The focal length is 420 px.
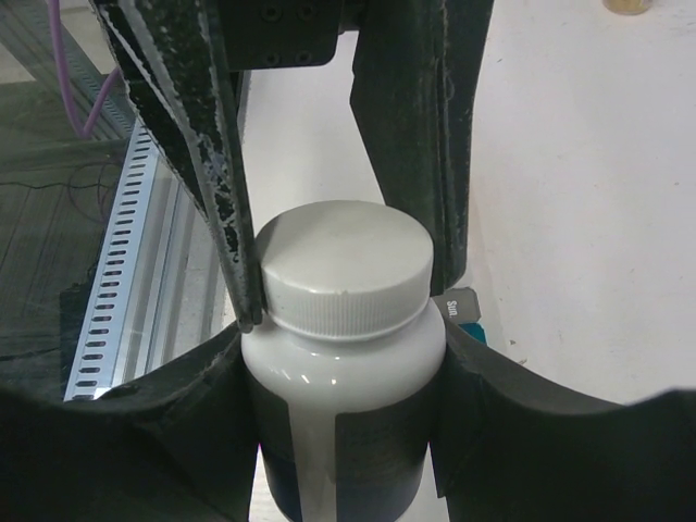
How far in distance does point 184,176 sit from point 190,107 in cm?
3.7

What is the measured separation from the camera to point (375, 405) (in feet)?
0.297

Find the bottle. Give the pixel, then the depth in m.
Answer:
(299, 419), 0.095 m

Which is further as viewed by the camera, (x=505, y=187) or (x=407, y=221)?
(x=505, y=187)

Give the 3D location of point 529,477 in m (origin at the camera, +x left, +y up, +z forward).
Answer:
(-0.025, -0.030, 0.059)

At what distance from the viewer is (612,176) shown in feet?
1.228

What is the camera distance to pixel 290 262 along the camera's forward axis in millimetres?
85

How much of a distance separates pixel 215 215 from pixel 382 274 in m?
0.033

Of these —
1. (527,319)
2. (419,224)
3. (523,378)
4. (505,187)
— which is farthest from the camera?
(505,187)

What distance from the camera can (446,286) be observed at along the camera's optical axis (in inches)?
4.00

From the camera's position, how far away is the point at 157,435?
0.063 metres

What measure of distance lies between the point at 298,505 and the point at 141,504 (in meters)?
0.060

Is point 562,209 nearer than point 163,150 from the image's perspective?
No

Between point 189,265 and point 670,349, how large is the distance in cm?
39.4

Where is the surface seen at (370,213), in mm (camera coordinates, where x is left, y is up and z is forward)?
(-5, 12, 101)

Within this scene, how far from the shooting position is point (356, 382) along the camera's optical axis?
8.7cm

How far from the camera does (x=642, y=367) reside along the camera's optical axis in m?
0.305

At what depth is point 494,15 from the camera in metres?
0.479
